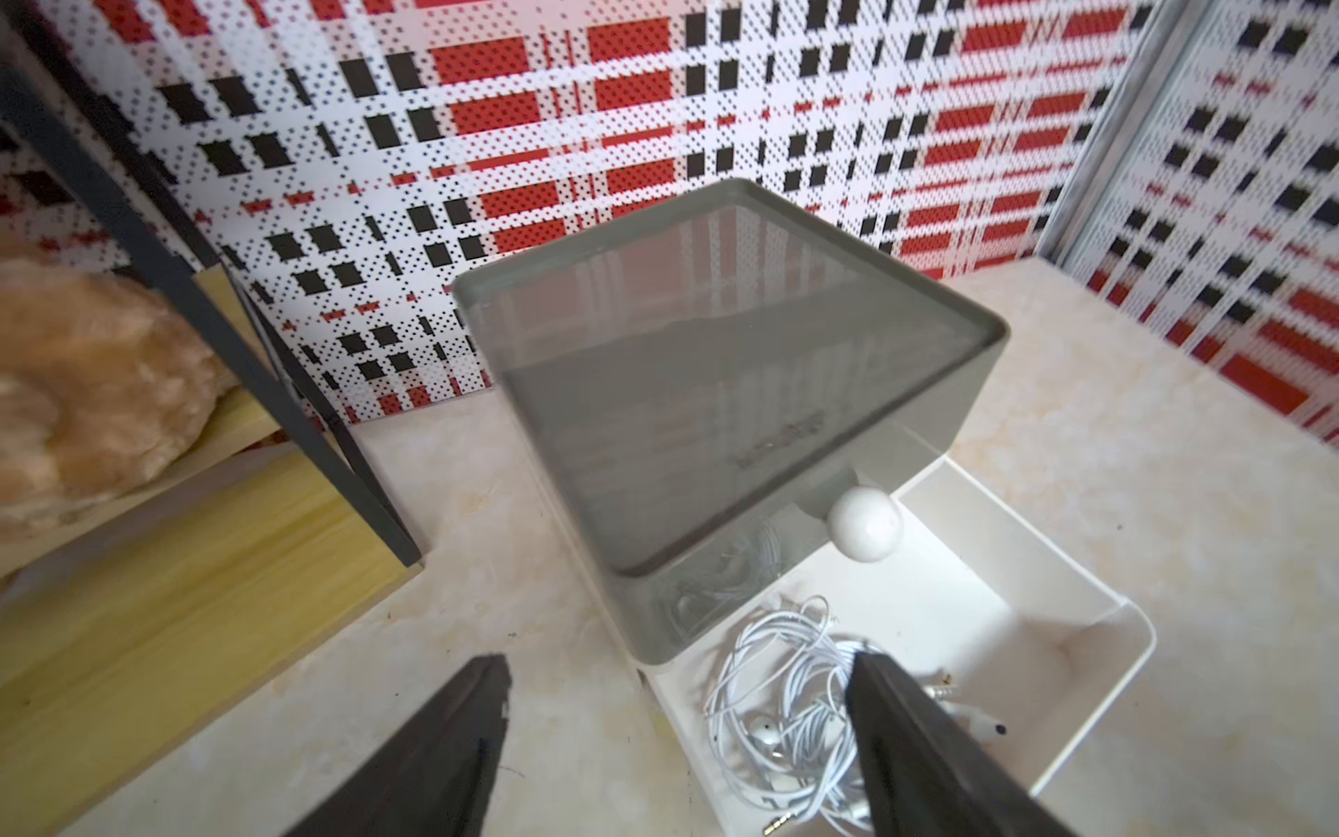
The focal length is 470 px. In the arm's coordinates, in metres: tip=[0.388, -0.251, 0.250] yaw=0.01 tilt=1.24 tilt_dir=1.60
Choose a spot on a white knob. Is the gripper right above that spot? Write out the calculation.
White knob: at (862, 518)
Spot straight below the gripper: (702, 820)
Gap right in the picture ≈ 0.069 m
Gap up in the picture ≈ 0.068 m
Picture right, in the arm's axes = (cos(yaw), sin(yaw)) = (cos(0.01), sin(0.01)) = (1.000, 0.010)
Picture up, in the arm's axes = (-sin(yaw), cos(yaw)) = (-0.010, 1.000)
Move = gap right × picture right + gap up × picture up = 0.069 × (1.000, 0.010) + 0.068 × (-0.010, 1.000) = (0.068, 0.069) m
New position = tip + move = (0.388, -0.251) + (0.068, 0.069) = (0.456, -0.182) m
Length of the move = √(0.068² + 0.069²) = 0.097 m
Lined up (within 0.02 m)? 0.097 ≥ 0.02, so no
